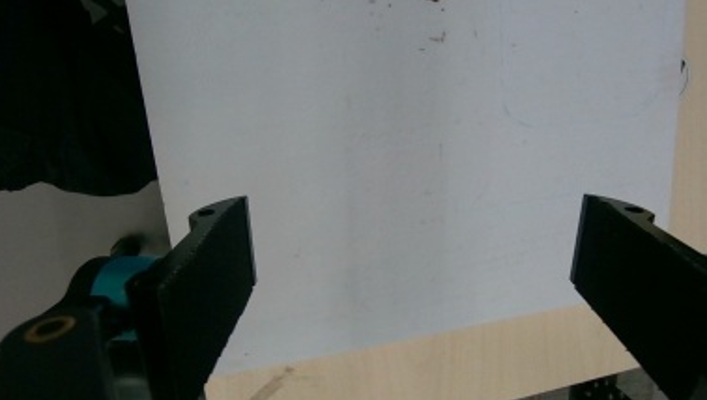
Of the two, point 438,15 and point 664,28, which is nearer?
point 438,15

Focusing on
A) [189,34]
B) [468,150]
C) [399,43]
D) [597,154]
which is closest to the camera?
[189,34]

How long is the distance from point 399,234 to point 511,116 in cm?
15.1

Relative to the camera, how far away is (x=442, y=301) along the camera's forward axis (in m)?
0.394

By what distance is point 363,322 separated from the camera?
0.384 metres

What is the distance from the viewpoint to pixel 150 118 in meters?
0.318

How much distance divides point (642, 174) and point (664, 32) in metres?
0.141

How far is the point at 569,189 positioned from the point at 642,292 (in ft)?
1.163

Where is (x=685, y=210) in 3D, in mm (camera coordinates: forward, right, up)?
(444, 378, -12)

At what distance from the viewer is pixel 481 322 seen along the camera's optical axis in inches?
16.02

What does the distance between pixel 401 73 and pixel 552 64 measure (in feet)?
0.482

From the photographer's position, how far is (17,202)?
92.0 cm

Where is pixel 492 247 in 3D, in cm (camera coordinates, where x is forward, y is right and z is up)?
(39.2, 13.6, -4.7)

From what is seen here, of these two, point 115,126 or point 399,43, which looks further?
point 115,126

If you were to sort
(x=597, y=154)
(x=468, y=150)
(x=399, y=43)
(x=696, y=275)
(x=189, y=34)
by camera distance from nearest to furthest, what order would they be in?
(x=696, y=275), (x=189, y=34), (x=399, y=43), (x=468, y=150), (x=597, y=154)

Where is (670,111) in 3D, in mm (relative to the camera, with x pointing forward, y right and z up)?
(399, 325, 91)

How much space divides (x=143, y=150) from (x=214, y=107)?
0.499 feet

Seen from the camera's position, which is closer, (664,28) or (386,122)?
(386,122)

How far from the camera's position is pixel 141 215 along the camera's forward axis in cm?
97.3

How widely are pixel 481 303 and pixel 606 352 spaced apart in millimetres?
199

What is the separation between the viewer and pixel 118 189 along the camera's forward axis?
17.38 inches

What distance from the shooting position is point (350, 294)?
0.376 metres

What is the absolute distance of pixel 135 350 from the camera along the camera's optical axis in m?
0.064
